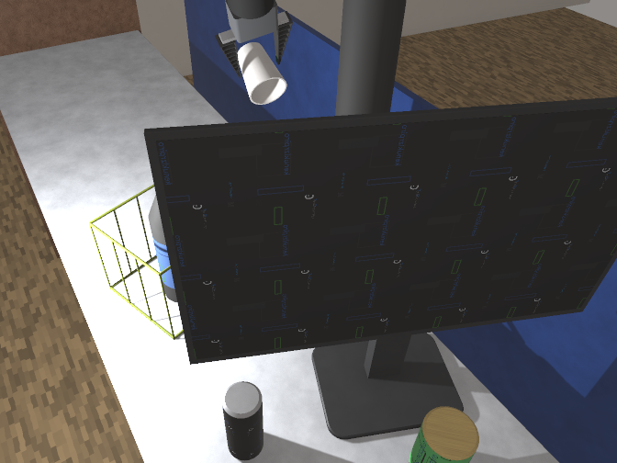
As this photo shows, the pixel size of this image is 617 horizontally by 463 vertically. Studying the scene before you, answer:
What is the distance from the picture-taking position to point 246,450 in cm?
73.1

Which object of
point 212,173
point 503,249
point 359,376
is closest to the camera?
point 212,173

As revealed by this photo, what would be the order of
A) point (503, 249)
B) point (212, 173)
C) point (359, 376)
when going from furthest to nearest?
1. point (359, 376)
2. point (503, 249)
3. point (212, 173)

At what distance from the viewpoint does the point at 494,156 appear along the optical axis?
56.5 centimetres

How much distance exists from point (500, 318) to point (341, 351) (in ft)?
0.871

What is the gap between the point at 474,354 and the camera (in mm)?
1180

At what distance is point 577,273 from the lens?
74.4 cm

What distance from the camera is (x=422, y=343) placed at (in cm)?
91.1

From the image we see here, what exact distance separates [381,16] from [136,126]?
94.5 centimetres

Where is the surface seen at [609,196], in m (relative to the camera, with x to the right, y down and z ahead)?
(0.368, -0.043, 0.644)

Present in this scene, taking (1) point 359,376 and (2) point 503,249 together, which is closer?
(2) point 503,249

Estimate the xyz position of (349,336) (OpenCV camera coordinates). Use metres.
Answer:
(0.058, 0.150, 0.744)

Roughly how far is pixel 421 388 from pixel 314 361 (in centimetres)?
17.9

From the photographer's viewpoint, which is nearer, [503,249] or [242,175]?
[242,175]

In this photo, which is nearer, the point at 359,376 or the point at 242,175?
the point at 242,175

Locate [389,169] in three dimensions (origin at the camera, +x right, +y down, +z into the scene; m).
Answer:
(0.085, -0.065, 0.549)

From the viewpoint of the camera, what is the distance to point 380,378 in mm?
856

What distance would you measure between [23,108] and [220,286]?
1149 millimetres

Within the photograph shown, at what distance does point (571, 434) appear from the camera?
1.011m

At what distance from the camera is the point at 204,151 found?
490 millimetres

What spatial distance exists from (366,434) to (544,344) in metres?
0.420

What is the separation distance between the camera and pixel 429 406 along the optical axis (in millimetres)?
823

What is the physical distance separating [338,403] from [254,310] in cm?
25.8
